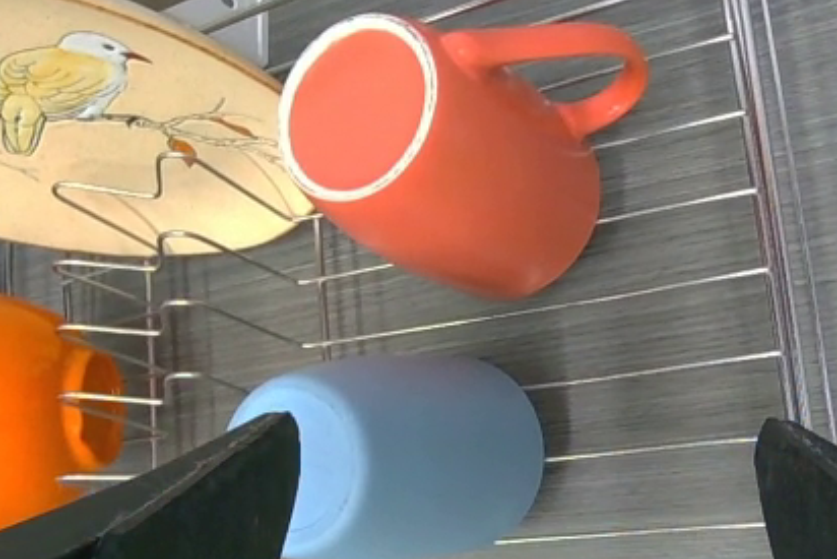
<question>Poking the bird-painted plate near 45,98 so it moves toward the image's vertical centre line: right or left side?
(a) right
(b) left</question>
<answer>(b)</answer>
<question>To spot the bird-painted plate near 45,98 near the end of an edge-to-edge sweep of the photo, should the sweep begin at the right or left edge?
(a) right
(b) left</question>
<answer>(a)</answer>
